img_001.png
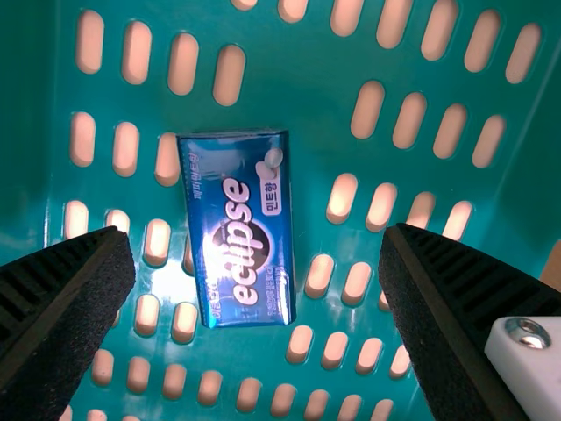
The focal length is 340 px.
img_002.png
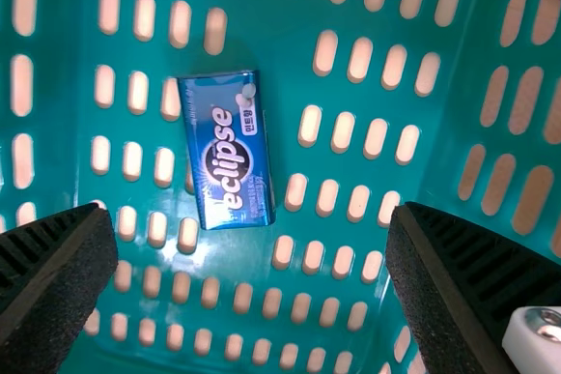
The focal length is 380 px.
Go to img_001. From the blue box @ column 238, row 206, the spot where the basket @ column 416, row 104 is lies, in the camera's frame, 2.7 inches to the right, 1.6 inches up and 0.7 inches forward.
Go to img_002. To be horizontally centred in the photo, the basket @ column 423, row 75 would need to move left.
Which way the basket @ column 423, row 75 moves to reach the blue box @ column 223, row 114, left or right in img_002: left.
